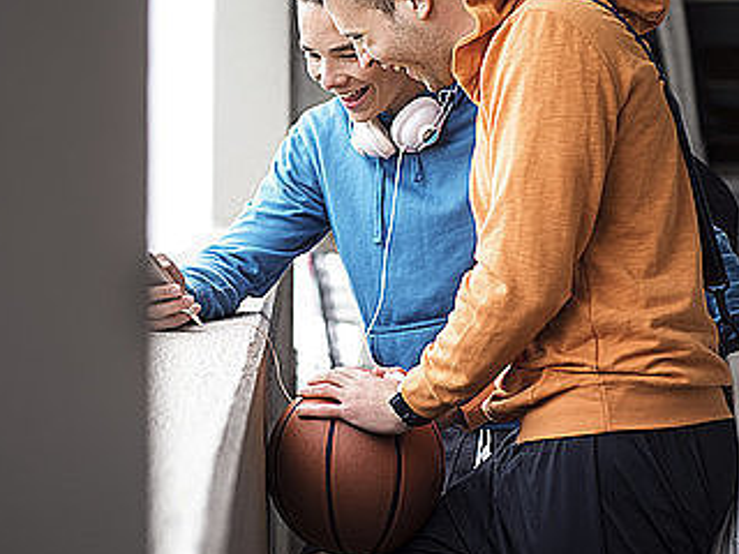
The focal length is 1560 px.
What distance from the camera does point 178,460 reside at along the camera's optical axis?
161 centimetres

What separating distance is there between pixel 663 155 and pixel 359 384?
0.69m

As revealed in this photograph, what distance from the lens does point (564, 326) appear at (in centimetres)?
236

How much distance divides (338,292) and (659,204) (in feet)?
13.4

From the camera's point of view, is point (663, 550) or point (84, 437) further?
point (663, 550)

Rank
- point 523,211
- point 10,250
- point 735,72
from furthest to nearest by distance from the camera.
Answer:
point 735,72, point 523,211, point 10,250

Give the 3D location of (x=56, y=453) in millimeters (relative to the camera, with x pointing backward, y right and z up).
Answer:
(-1186, -237, -134)

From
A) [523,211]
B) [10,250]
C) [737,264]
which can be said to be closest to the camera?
[10,250]

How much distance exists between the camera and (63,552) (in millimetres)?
1179

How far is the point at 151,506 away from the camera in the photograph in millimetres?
1319

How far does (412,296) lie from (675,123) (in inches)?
38.7

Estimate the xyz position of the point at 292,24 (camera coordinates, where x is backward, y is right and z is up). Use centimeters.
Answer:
(-715, -36, 116)

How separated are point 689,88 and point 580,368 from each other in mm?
9053

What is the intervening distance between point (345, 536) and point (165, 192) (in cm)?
329

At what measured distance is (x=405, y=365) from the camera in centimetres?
322

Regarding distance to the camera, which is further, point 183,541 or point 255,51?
point 255,51

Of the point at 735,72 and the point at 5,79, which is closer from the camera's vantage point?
the point at 5,79

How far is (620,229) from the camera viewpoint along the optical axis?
231 centimetres

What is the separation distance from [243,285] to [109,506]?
2.21 m

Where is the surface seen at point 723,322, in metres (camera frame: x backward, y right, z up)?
(-2.55, 0.58, -0.07)

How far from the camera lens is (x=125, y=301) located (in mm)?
1187

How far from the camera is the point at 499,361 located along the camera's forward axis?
2301 millimetres

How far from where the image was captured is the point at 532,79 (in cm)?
220
